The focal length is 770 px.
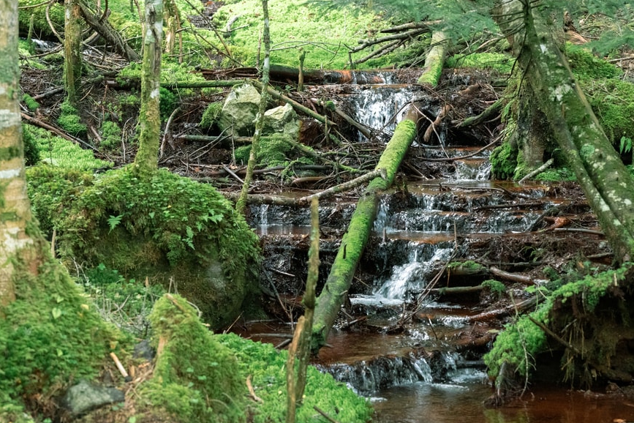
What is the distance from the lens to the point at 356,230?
7805 mm

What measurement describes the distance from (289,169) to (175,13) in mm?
4127

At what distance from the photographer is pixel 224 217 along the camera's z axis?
731 cm

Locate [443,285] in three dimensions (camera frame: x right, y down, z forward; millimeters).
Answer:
(1369, 802, 8331)

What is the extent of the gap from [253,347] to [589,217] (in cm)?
492

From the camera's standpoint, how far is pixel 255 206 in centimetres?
1010

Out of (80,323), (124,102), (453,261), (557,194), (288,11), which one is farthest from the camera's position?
(288,11)

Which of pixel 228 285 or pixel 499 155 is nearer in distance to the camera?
pixel 228 285

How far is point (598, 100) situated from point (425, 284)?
181 inches

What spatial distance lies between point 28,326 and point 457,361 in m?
4.07

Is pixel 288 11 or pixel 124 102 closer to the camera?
pixel 124 102

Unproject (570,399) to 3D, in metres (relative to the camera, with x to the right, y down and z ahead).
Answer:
(1.99, 1.47, 6.04)

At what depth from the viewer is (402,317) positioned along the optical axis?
7.73 meters

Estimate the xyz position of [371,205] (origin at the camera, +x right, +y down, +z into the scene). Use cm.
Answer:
(59, -7, 836)

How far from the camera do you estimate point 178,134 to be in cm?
1251

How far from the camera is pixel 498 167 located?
1164 cm

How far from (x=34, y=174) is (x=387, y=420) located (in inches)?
156

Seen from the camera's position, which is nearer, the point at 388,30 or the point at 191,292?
the point at 191,292

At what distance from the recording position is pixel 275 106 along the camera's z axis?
1277 cm

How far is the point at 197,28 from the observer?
51.4 ft

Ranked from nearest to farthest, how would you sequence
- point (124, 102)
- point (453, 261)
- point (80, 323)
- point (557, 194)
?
1. point (80, 323)
2. point (453, 261)
3. point (557, 194)
4. point (124, 102)

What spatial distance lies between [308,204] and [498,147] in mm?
3862

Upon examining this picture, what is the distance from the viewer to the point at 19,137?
12.7ft
